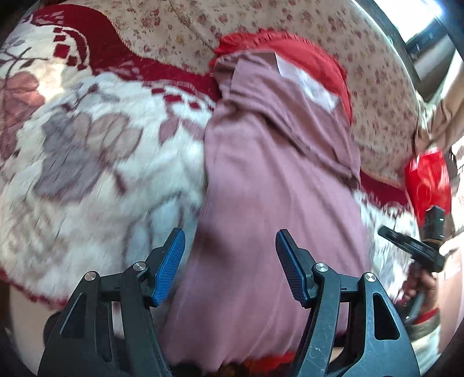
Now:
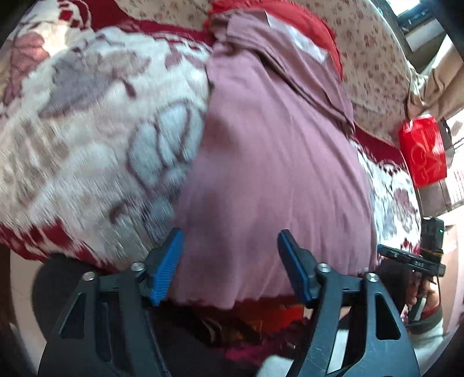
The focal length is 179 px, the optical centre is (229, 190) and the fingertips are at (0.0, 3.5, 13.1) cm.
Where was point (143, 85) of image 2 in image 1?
[132, 176]
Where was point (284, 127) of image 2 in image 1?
[283, 210]
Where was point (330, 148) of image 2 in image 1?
[331, 218]
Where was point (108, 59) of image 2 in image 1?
[98, 127]
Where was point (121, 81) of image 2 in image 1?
[109, 168]
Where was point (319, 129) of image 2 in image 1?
[322, 198]
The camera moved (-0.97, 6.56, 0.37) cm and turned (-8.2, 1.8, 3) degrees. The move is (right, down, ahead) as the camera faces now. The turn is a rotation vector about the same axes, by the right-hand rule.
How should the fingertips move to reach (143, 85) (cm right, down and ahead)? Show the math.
Match in image 1: (132, 176)
Lens distortion: too large to triangulate
Depth by eye: about 12.9 cm
Right of the camera: about -7.9 cm
Down from the camera: about -9.5 cm
Offset = (right, down, depth) - fingertips = (-7.9, -9.5, 12.9) - (0.0, 3.5, 13.1) = (-7.9, -13.0, -0.2) cm
Would the fingertips close on that exact spot? no
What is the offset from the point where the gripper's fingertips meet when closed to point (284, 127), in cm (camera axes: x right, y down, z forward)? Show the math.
Match in image 1: (283, 210)
Lens distortion: too large to triangulate
Depth by eye: about 19.1 cm
Right of the camera: about 6.4 cm
Down from the camera: about -7.3 cm
Offset = (right, down, depth) - fingertips = (6.4, -7.3, 19.1) - (0.0, 3.5, 13.1) = (6.4, -10.8, 6.0) cm
Would the fingertips close on that exact spot? no
